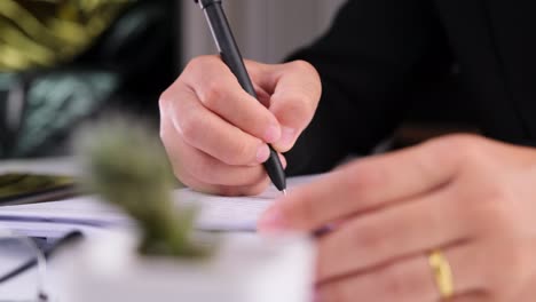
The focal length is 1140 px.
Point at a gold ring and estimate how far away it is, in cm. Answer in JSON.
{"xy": [442, 273], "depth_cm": 43.9}
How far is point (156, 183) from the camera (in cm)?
34.9
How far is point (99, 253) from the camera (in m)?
0.36
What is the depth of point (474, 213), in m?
0.44
